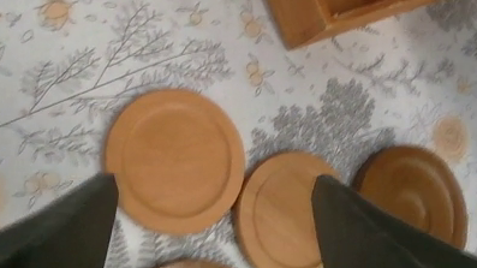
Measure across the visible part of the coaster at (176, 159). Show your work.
Real span ≈ 8.9 cm
Opposite edges: (148, 93), (203, 228)
Apparent span = √((203 − 148)² + (228 − 93)²) = 146 px
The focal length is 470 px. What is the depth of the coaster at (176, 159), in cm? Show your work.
Distance from the camera = focal length × real span ÷ apparent span = 470 × 8.9 ÷ 146 = 28.7 cm
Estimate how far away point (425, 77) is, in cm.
39.5
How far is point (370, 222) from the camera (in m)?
0.10
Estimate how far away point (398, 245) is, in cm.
8.8
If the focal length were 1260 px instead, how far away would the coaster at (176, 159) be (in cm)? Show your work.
Distance from the camera = focal length × real span ÷ apparent span = 1260 × 8.9 ÷ 146 = 76.8 cm
